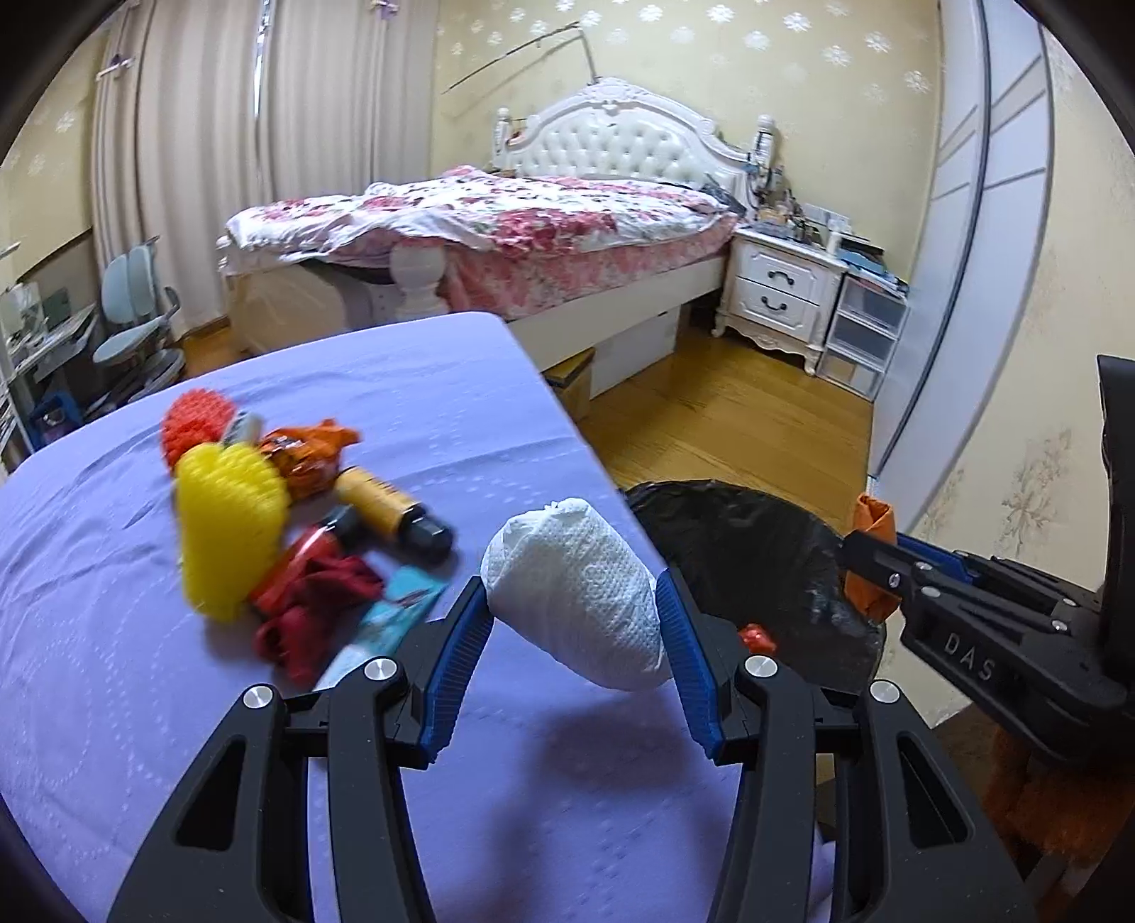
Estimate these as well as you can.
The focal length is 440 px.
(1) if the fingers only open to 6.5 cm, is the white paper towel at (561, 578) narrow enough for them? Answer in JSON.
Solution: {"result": true}
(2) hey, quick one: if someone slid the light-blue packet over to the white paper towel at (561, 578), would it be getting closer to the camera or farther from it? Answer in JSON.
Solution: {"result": "closer"}
